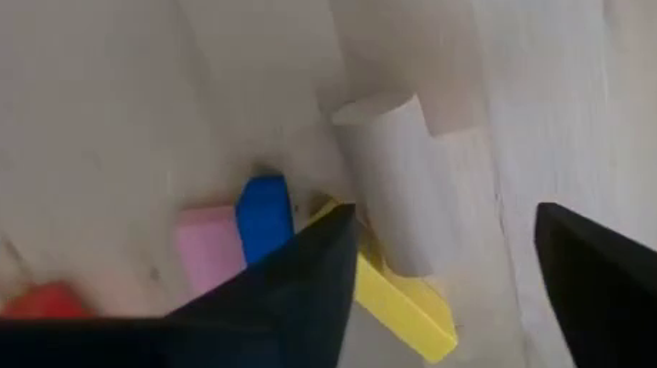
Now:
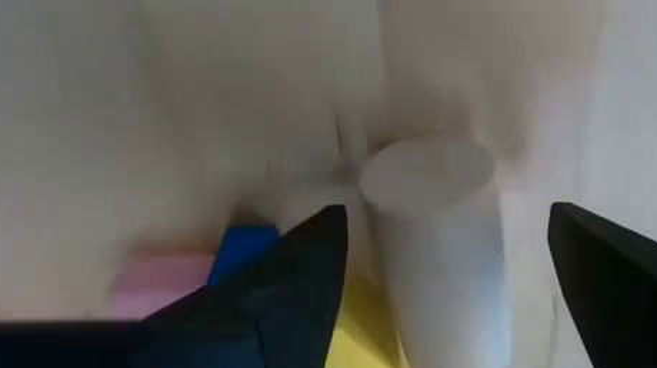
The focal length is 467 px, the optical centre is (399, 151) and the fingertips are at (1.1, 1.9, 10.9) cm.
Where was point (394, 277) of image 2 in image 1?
[363, 182]
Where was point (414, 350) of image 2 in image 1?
[387, 241]
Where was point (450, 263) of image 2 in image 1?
[402, 171]
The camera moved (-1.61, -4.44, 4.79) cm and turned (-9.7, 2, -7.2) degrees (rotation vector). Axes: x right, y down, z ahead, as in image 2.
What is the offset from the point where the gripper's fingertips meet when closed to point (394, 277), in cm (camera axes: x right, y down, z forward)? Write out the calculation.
Match in image 1: (363, 182)
Lens distortion: small
With the camera's turn undone = (363, 182) rotated by (9.7, -2, 7.2) degrees = (348, 97)
Shift in y = 97 − 277 = -180 px
Pixels from centre = 97 − 151 = -54 px
Depth = (focal length × move down − pixels from centre × move ahead) ÷ shift = (467 × (-4.44) − (-54) × 4.79) ÷ (-180) = (-2073.48 − (-258.66)) ÷ (-180) = -1814.82 ÷ (-180) = 10.1 cm
Right of the camera = (x − centre x) × depth ÷ focal length = (394 − 399) × 10.1 ÷ 467 = -0.1 cm
Down from the camera = (y − centre y) × depth ÷ focal length = (277 − 151) × 10.1 ÷ 467 = 2.7 cm
From the fingertips = (right, down, depth) − fingertips = (-0.1, 2.7, 10.1) − (1.1, 1.9, 10.9) = (-1.2, 0.8, -0.8) cm
Between the fingers? yes
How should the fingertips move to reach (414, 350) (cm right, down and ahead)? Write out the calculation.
Match in image 1: (387, 241)
Lens distortion: small
With the camera's turn undone = (387, 241) rotated by (9.7, -2, 7.2) degrees = (365, 158)
Shift in y = 158 − 350 = -192 px
Pixels from centre = 158 − 151 = 7 px
Depth = (focal length × move down − pixels from centre × move ahead) ÷ shift = (467 × (-4.44) − 7 × 4.79) ÷ (-192) = (-2073.48 − 33.53) ÷ (-192) = -2107.01 ÷ (-192) = 11.0 cm
Right of the camera = (x − centre x) × depth ÷ focal length = (414 − 399) × 11.0 ÷ 467 = 0.4 cm
Down from the camera = (y − centre y) × depth ÷ focal length = (350 − 151) × 11.0 ÷ 467 = 4.7 cm
From the fingertips = (right, down, depth) − fingertips = (0.4, 4.7, 11.0) − (1.1, 1.9, 10.9) = (-0.7, 2.8, 0.1) cm
Between the fingers? no
